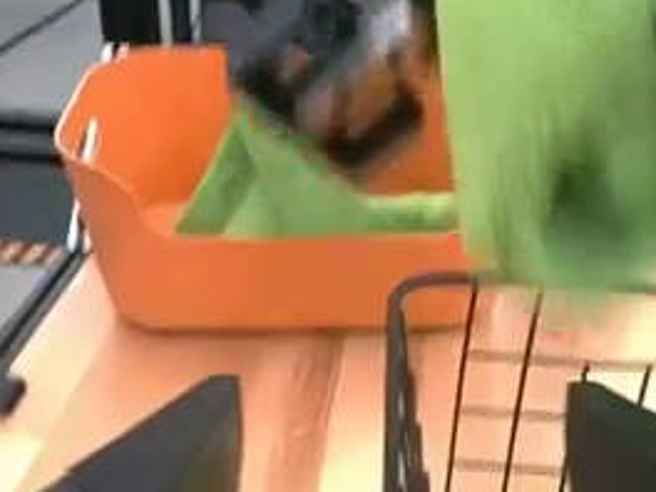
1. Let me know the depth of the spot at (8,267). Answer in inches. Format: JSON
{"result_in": 80.9}
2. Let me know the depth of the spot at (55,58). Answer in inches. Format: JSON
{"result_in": 129.7}
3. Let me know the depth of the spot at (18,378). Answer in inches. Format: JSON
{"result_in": 17.1}
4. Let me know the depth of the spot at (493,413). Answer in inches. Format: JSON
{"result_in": 16.9}
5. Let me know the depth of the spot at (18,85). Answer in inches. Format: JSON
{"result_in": 118.9}
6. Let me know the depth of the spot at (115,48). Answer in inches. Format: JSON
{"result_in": 23.4}
